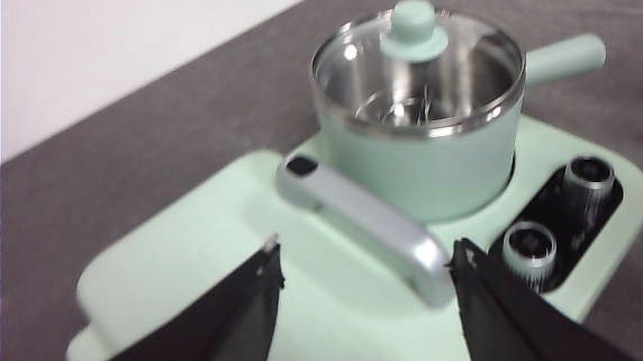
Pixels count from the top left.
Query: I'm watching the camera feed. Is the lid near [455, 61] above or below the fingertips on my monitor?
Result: above
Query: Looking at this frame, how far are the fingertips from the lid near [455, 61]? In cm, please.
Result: 33.8 cm
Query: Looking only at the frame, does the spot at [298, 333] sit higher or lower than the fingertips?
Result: lower
